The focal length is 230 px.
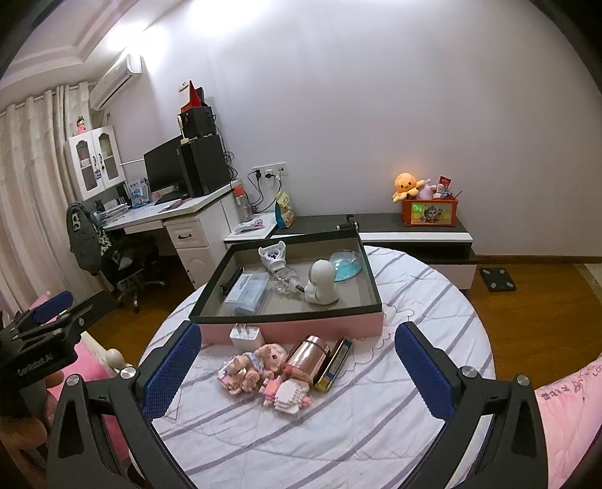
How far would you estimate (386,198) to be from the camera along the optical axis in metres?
1.36

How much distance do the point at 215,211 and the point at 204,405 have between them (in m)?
1.25

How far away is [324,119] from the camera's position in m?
1.21

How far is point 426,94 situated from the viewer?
941 millimetres

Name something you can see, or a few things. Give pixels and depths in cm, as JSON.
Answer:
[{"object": "blue-tinted dome", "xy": [346, 265], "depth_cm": 42.6}, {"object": "rose-gold cylinder", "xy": [307, 357], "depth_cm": 25.0}, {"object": "shallow pink box", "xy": [301, 327], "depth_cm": 29.4}, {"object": "white plug adapter", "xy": [247, 335], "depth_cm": 28.7}, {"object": "flat gold-edged tin", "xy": [335, 365], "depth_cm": 25.7}, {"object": "small doll", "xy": [260, 357], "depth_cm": 25.9}]

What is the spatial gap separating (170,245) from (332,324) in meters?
2.30

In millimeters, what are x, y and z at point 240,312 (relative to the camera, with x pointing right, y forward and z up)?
(-93, 372, -91)

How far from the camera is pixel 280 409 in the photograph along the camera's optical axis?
0.22m

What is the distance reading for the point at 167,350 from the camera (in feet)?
0.26

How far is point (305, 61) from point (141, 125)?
1566mm

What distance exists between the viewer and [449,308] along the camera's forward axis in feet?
0.98

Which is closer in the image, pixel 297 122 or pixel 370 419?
pixel 370 419

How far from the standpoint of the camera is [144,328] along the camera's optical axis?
1420 millimetres

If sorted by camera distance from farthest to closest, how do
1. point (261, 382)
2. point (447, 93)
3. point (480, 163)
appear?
1. point (480, 163)
2. point (447, 93)
3. point (261, 382)

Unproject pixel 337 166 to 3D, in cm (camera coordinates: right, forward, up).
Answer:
(25.4, 134.9, 57.0)

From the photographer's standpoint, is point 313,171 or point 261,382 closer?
point 261,382

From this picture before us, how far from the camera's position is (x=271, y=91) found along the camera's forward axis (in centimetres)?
118.8

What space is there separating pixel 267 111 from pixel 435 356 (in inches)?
61.48
